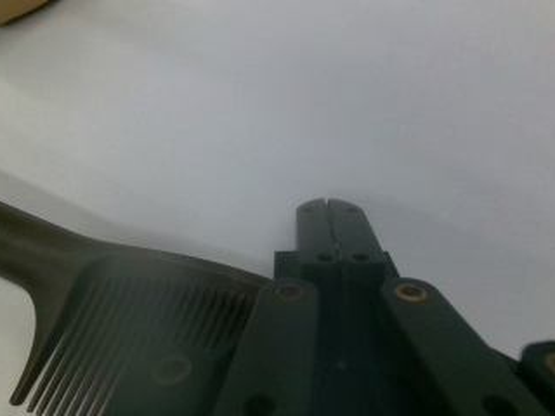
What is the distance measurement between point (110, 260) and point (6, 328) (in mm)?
52

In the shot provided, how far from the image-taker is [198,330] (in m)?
0.084

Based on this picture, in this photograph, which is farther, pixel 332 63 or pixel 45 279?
pixel 332 63

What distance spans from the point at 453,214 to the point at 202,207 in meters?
0.076

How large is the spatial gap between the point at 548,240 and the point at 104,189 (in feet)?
0.446

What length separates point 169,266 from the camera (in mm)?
88

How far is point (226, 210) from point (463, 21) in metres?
0.107

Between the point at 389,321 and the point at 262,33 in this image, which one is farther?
the point at 262,33

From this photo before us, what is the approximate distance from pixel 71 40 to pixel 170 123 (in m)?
0.056

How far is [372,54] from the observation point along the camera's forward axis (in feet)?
0.426

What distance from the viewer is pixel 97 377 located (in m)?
0.084

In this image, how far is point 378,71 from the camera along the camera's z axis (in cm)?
12.7

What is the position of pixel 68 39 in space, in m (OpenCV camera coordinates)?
(-0.079, -0.064, 0.144)

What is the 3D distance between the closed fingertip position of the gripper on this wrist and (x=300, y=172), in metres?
0.020

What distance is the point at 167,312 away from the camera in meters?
0.085

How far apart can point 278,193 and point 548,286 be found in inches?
3.20

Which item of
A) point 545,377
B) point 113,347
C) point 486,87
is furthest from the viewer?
point 486,87

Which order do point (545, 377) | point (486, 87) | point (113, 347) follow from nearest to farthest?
1. point (545, 377)
2. point (113, 347)
3. point (486, 87)

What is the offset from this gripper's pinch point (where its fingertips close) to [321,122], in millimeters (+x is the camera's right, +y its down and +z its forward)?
(1, -35, 12)

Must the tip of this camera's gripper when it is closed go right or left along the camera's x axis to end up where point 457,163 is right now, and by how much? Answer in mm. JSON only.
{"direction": "right", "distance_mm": 43}

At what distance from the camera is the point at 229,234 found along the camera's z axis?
0.376ft

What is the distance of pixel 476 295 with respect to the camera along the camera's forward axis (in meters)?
0.103

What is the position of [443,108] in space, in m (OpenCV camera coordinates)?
(0.054, -0.033, 0.121)

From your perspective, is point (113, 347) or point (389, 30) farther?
point (389, 30)

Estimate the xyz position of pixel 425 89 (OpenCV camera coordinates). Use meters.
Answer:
(0.050, -0.040, 0.124)

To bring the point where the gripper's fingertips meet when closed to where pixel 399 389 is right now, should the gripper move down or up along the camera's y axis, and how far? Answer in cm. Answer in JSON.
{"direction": "down", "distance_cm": 2.3}

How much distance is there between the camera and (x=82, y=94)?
0.445 feet
